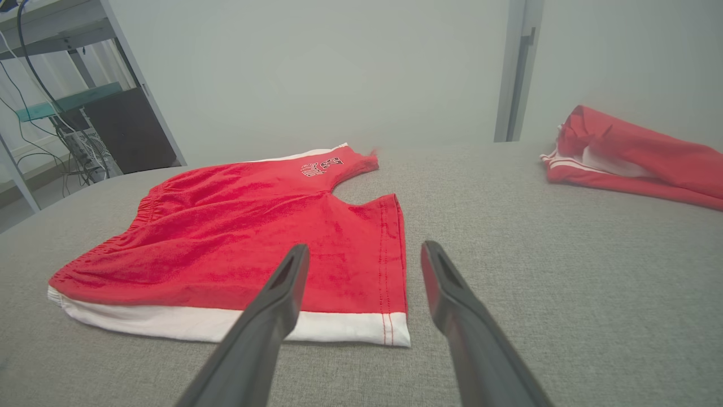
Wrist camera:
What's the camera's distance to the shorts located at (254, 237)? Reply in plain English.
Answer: Roughly 11.0 inches from the viewpoint.
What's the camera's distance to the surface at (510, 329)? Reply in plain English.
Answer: Looks like 7.0 inches.
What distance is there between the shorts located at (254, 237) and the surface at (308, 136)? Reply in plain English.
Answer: roughly 22.6 inches
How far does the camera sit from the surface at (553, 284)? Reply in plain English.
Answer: Roughly 7.8 inches from the viewpoint.
